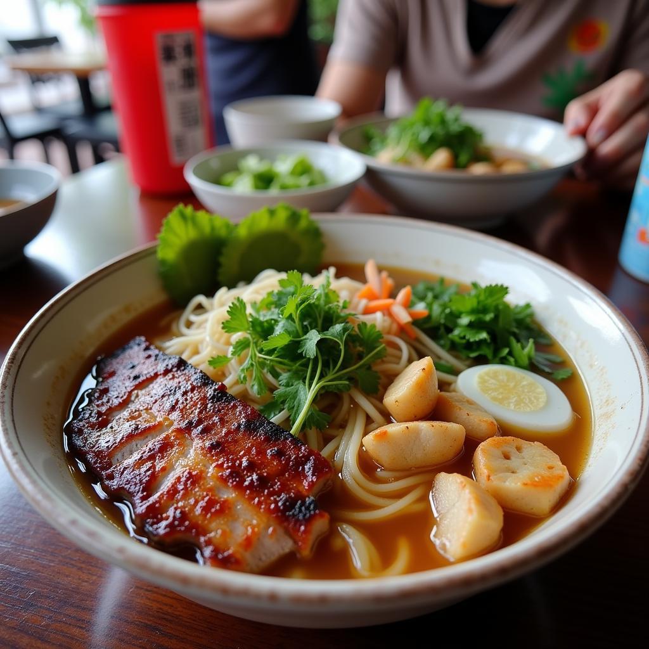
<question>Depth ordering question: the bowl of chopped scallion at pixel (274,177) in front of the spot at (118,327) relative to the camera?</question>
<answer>No.</answer>
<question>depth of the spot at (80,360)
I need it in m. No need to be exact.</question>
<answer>0.37m.</answer>
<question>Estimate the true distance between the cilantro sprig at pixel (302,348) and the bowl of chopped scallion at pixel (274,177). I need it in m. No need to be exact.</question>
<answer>0.22m.</answer>
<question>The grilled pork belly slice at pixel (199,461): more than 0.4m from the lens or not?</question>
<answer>No.</answer>
